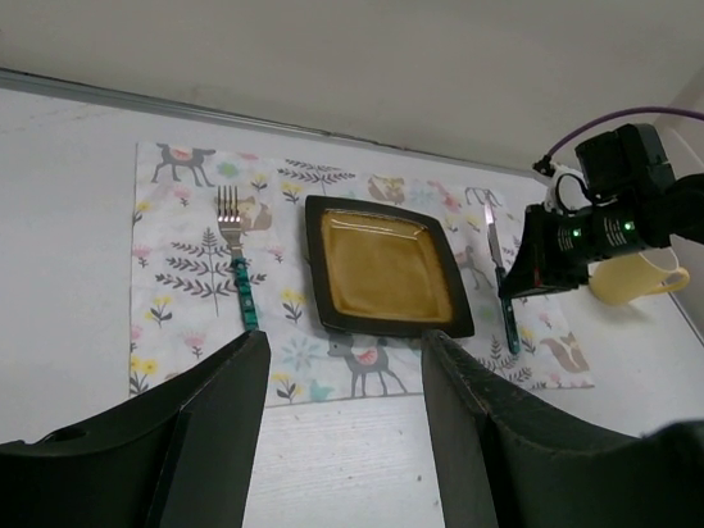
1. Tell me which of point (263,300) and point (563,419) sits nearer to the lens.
Point (563,419), it seems.
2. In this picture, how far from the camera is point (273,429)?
45.4 centimeters, roughly.
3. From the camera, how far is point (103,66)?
The depth is 65.1 centimeters.
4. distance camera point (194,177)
It's about 61.8 centimeters away.
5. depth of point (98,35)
It's 62.1 centimeters away.
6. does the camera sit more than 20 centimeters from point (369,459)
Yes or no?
yes
